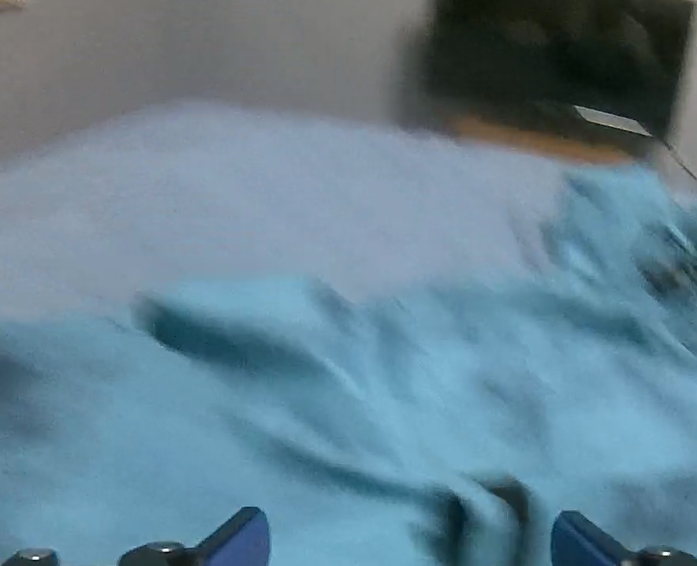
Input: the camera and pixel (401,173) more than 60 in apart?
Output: No.
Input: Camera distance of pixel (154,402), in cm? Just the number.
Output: 31.0
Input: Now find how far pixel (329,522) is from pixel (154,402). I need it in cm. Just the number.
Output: 12.7
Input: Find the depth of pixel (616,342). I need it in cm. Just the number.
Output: 39.9
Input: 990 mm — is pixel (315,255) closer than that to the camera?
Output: Yes.
